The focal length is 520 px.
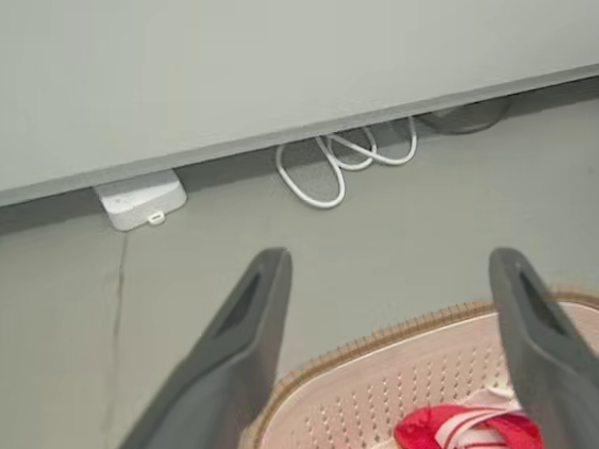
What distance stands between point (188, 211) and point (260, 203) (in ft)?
0.291

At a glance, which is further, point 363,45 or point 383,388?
point 363,45

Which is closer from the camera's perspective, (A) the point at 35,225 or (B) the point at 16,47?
(B) the point at 16,47

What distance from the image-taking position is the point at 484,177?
2.156 feet

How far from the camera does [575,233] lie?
573 millimetres

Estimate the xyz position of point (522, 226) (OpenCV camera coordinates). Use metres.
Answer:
(0.268, 0.002, 0.593)

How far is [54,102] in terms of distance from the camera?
22.59 inches

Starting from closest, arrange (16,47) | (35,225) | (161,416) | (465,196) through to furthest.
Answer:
1. (161,416)
2. (16,47)
3. (465,196)
4. (35,225)

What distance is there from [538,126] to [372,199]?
0.925ft

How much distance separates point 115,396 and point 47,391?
70 mm

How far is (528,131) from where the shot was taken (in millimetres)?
707

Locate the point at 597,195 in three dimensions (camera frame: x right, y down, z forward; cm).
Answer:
(37.7, -3.8, 60.7)

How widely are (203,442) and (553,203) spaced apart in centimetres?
63.3

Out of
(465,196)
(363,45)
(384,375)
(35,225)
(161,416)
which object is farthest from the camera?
(35,225)

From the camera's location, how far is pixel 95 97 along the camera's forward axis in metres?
0.577

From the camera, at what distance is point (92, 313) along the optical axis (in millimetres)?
605

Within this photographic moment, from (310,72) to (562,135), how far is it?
14.75 inches

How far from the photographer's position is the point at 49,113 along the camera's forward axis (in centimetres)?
58.1

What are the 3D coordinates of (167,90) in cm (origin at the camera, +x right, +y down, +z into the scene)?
(-13.6, -14.2, 58.6)

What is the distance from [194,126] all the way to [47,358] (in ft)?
0.933

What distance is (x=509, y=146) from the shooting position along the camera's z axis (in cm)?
69.1

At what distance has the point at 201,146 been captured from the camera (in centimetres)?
64.3

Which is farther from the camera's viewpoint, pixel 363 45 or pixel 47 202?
pixel 47 202
